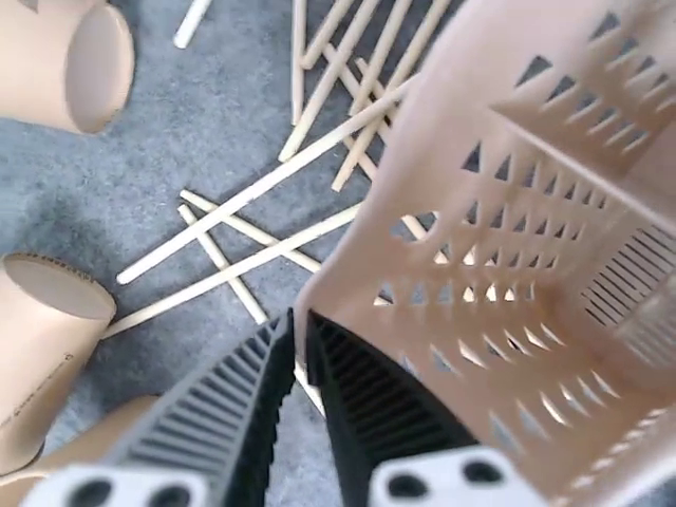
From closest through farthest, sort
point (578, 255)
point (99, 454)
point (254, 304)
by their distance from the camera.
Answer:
point (99, 454) → point (578, 255) → point (254, 304)

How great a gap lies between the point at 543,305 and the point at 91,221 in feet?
0.749

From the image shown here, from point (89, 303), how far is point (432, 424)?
194 millimetres

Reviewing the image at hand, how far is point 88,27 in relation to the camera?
18.6 cm

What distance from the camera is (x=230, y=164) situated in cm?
23.5

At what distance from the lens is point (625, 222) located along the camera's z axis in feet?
0.685

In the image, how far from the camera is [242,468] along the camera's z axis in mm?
80

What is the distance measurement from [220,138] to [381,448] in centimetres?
18.7

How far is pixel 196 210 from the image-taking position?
239 mm

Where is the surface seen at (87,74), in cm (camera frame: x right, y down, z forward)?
(-10.3, -7.4, 19.7)

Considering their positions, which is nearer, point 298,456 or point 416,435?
point 416,435

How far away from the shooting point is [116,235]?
0.806ft

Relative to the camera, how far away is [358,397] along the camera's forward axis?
0.097 metres

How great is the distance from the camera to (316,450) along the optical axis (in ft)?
0.838

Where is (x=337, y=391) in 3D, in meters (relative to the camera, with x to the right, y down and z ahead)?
(0.000, 0.029, 0.100)

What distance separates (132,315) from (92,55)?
12.6cm

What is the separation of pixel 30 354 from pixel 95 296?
0.042m

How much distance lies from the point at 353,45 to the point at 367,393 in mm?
175

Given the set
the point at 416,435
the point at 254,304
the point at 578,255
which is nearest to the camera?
the point at 416,435

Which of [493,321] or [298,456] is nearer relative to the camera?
[493,321]

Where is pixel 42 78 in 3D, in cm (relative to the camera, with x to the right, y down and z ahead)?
(-10.9, -6.5, 17.7)

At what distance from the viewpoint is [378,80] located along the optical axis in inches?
8.74

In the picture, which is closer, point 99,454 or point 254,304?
point 99,454
